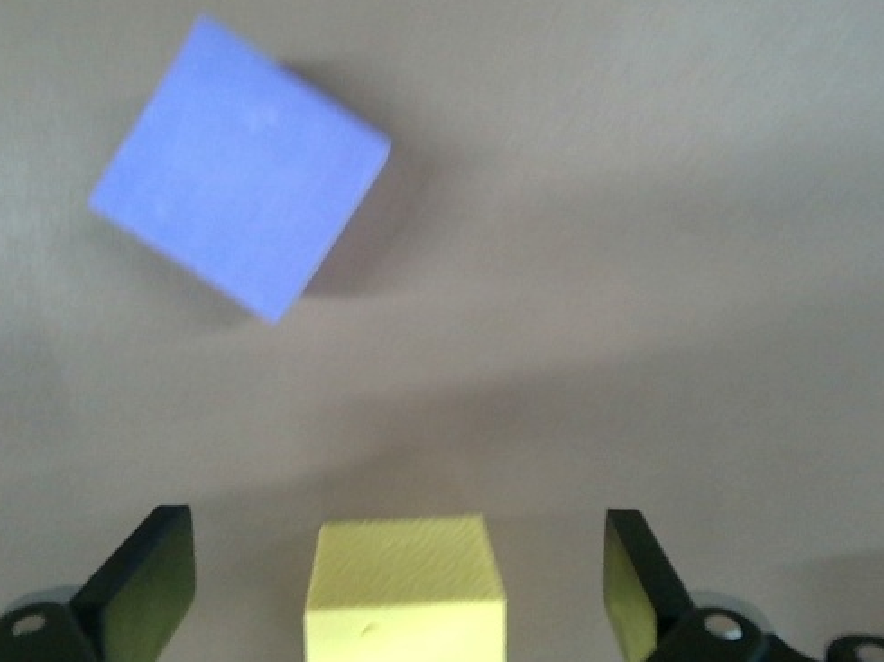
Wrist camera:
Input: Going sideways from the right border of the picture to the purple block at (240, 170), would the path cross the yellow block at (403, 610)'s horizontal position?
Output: Yes.
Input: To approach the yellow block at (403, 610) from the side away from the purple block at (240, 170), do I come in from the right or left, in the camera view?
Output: Right.
